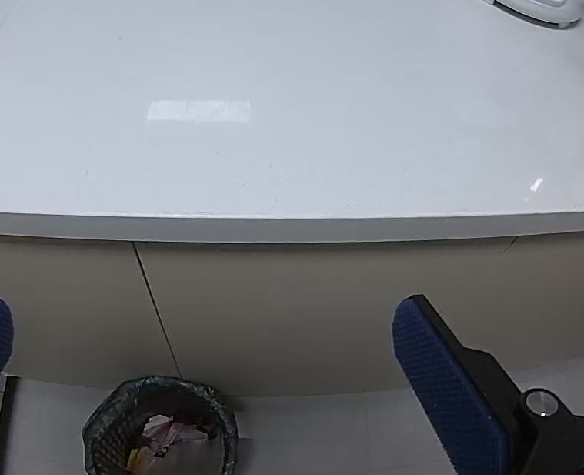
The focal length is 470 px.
What's the depth of the spot at (416, 456) in this frame? Answer: Estimated at 1057 mm.
What depth would a depth sensor at the camera report for the spot at (124, 393)? Answer: 815 mm, roughly.
Please report the distance between the lens and the spot at (90, 148). Answer: Its depth is about 384 mm.
Nearer to camera: the spot at (571, 262), or the spot at (332, 210)? Answer: the spot at (332, 210)
Determine whether the spot at (528, 194) is positioned farther from the camera than the spot at (351, 319). Write 1 for yes and 0 for no. Answer: 0
How far apart are the spot at (332, 210) and the spot at (416, 456) in real space, point to point? Answer: About 928 mm, straight-line.
